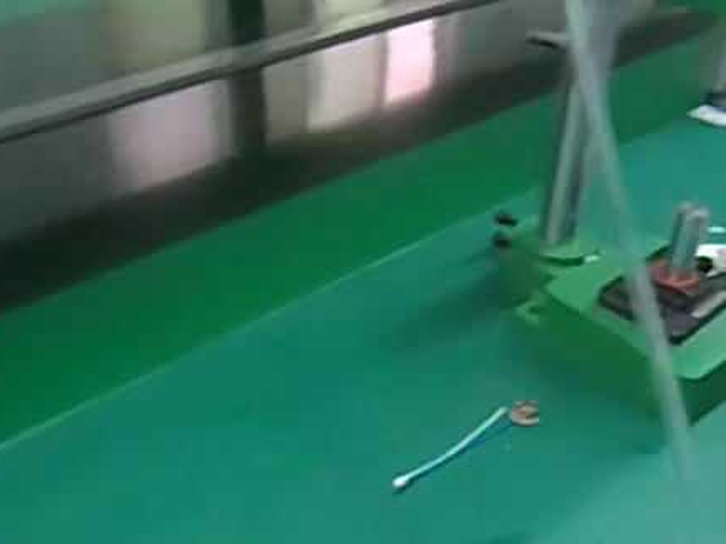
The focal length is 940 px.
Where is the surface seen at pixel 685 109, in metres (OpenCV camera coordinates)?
(0.357, -0.180, 1.037)

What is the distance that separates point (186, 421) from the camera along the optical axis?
582mm

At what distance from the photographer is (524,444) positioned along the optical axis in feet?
1.93

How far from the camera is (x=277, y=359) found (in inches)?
25.46

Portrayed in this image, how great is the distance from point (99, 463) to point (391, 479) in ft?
0.55

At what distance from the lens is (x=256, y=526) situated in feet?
1.72

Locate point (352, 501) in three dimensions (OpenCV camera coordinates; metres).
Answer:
(-0.006, 0.132, 0.542)

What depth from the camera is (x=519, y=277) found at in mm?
708

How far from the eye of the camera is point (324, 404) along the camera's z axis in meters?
0.61

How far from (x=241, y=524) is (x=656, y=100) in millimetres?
728

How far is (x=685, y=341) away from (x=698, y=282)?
57 millimetres

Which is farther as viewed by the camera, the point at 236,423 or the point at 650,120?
the point at 650,120

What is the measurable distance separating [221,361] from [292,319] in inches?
2.76

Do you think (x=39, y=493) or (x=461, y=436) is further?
(x=461, y=436)

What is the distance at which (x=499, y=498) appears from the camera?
1.807ft

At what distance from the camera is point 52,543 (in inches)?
19.49

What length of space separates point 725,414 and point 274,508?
30.6 cm

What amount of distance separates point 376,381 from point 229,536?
0.525ft

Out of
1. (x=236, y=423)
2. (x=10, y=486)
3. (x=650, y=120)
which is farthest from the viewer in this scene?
(x=650, y=120)

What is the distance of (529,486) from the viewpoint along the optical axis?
1.837 ft

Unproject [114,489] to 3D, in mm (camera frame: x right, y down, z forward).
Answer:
(-138, 121, 527)

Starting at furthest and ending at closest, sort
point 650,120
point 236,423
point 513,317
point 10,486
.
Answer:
point 650,120 → point 513,317 → point 236,423 → point 10,486

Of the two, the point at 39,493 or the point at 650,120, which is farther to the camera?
the point at 650,120
